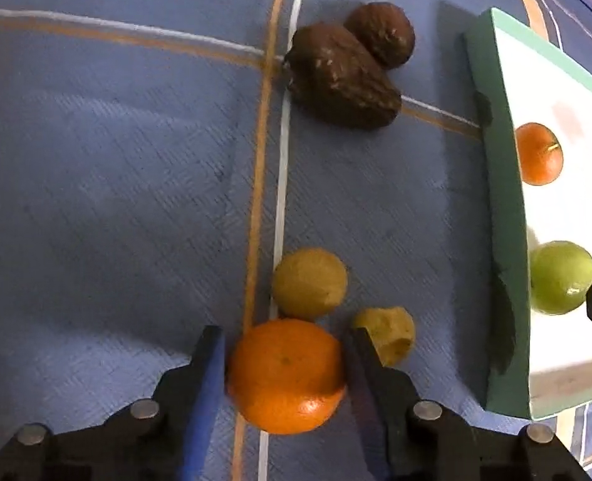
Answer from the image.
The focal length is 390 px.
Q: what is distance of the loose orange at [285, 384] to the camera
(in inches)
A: It's roughly 4.2 inches from the lens.
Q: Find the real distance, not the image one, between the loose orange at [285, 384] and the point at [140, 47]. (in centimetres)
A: 14.1 centimetres or so.
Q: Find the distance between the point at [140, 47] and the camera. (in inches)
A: It's roughly 5.4 inches from the lens.
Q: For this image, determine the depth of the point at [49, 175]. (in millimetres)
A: 119 millimetres or so.
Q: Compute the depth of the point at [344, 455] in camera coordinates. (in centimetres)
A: Approximately 13.9 centimetres.
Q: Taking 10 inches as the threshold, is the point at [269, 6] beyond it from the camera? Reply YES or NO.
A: NO
